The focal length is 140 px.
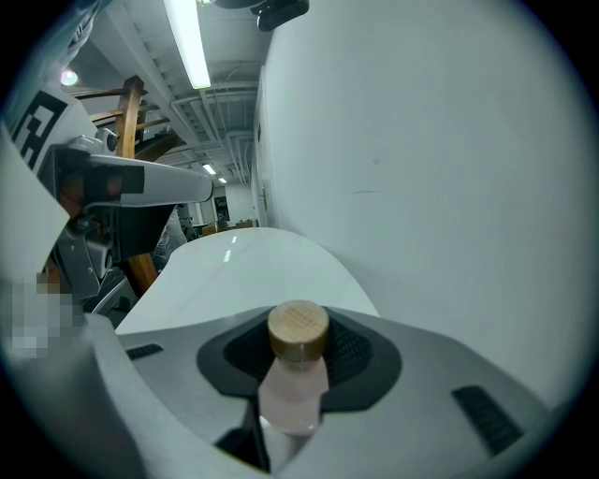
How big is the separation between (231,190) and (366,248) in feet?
8.919

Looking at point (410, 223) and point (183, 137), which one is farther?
point (183, 137)

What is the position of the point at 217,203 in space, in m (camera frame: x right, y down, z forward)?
(-1.590, -0.690, 2.473)

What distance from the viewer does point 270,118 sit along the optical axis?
1.573 ft

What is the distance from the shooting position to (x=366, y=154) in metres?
0.146

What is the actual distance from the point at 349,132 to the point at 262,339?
0.789 ft

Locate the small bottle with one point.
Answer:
(291,398)

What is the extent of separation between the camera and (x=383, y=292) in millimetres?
166

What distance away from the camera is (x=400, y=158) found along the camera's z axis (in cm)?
10.9

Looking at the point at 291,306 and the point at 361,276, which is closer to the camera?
the point at 291,306

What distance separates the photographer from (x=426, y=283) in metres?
0.107

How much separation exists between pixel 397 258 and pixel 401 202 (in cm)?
6.1

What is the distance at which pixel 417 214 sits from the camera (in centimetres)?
10.8

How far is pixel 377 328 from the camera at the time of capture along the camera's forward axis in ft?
0.207

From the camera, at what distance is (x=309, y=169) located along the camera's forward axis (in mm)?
294

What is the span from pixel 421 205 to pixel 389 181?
4.2 cm

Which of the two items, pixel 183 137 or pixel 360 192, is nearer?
pixel 360 192

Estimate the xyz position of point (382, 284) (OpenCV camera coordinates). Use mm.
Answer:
(109, 60, 167)
